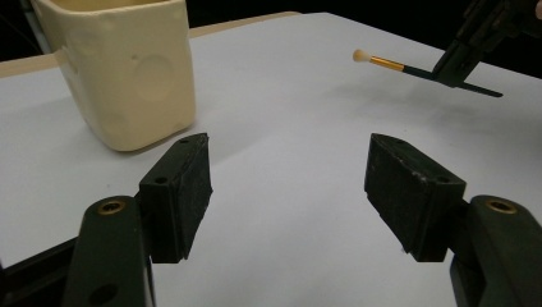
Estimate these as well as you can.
Depth to the spot at pixel (390, 86), please. No need to be exact. Reply in plain English.

Looks like 36 cm.

Measure the spot at pixel (299, 285) to the spot at pixel (427, 111), straight line. No need to be exact. Reply in plain English.

The distance is about 26 cm.

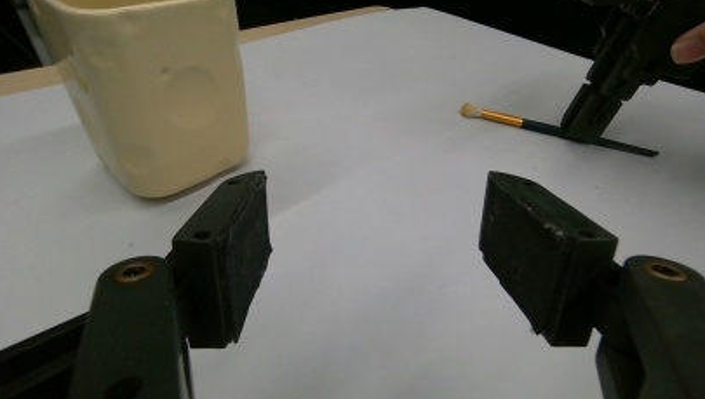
Depth to the spot at pixel (91, 159), please. No need to be exact. Reply in plain English.

Looks like 26 cm.

Measure the spot at pixel (371, 89) to the spot at pixel (91, 159), straight line. No need to be exact. Reply in plain English.

The distance is about 24 cm.

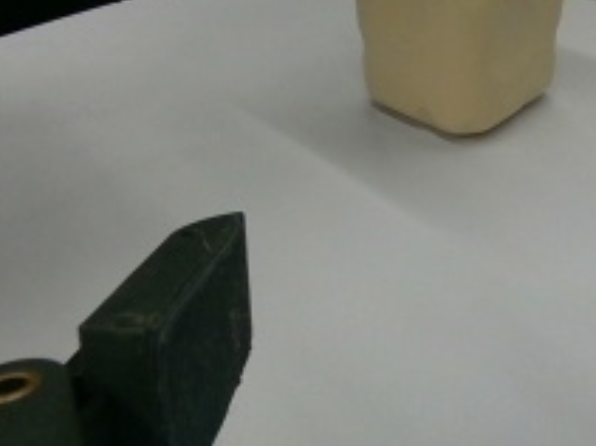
Depth to the spot at pixel (77, 136), please. No need to be exact. Reply in plain English.

Looks like 35 cm.

Measure the spot at pixel (77, 136) to the spot at pixel (405, 153), straight line. No need to be exact. Reply in plain English.

The distance is about 18 cm.

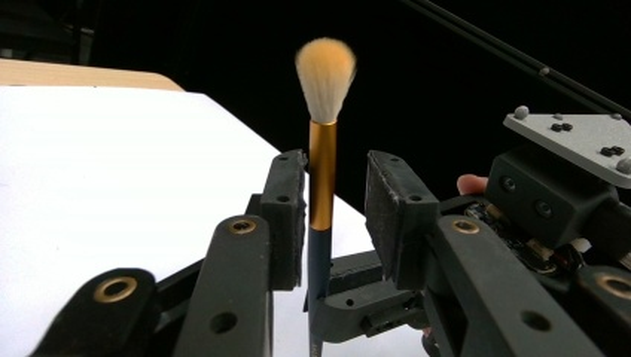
Depth to the spot at pixel (64, 27), please. No need to be exact. Reply in plain English.

Looks like 101 cm.

Measure the spot at pixel (220, 198) to the spot at pixel (64, 27), straight line. No need to be exact. Reply in plain English.

The distance is about 107 cm.

